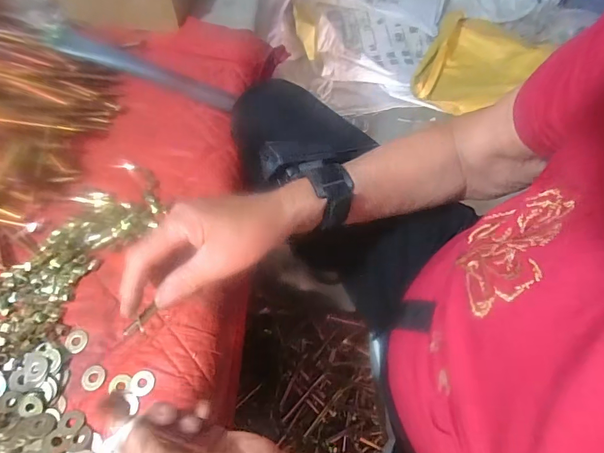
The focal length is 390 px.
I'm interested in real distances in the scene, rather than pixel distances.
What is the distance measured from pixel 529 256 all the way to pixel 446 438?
16.9cm

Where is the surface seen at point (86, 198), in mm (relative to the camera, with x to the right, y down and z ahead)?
(-257, -34, 461)

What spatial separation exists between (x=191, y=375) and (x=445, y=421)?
0.227 meters

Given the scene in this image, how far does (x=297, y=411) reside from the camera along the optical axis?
2.157ft

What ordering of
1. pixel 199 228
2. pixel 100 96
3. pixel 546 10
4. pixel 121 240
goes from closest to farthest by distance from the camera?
pixel 199 228, pixel 121 240, pixel 100 96, pixel 546 10

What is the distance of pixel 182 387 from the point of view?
0.363 m

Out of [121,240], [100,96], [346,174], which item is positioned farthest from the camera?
[100,96]

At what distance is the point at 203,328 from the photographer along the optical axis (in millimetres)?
393

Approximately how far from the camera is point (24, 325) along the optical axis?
383 mm

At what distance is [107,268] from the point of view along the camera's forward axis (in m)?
0.422

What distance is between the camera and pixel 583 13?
4.186 feet

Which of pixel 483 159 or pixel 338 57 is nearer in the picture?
pixel 483 159

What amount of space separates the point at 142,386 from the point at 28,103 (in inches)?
14.78

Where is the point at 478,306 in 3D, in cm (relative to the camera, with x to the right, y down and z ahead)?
(12.6, 5.7, 28.2)

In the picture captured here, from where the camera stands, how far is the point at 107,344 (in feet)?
1.251

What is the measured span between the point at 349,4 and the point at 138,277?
1308 millimetres

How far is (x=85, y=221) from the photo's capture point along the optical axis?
17.40 inches

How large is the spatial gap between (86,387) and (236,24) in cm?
57.5

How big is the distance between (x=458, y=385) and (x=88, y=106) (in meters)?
0.534

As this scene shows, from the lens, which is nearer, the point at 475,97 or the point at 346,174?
the point at 346,174

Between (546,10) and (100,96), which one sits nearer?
(100,96)

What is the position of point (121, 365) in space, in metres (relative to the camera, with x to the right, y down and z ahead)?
(-0.173, 0.133, 0.373)

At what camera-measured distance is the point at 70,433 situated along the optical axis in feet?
1.127
